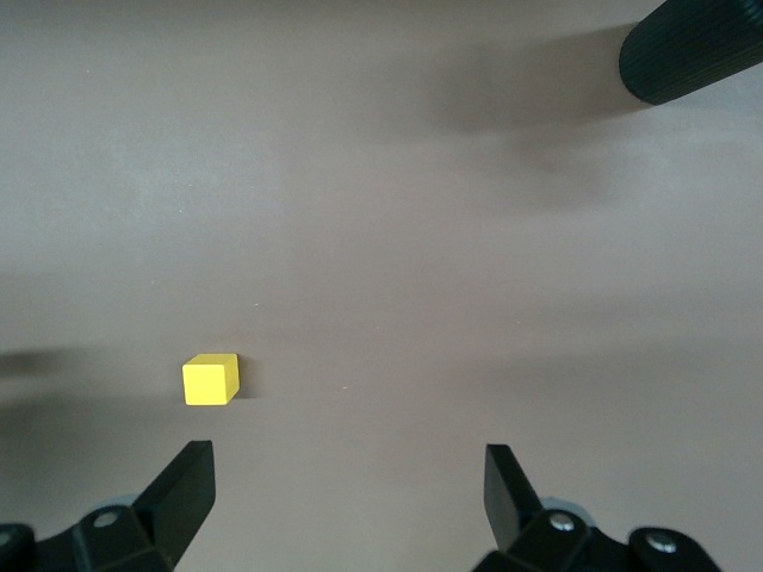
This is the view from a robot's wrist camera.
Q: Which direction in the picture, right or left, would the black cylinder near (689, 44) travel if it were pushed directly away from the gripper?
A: right
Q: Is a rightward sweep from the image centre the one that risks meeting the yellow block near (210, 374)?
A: no
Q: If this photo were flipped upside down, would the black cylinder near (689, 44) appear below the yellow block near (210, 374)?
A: yes
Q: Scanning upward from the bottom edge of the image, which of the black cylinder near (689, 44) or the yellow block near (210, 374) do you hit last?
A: the black cylinder
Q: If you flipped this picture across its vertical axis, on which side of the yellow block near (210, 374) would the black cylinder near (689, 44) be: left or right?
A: left
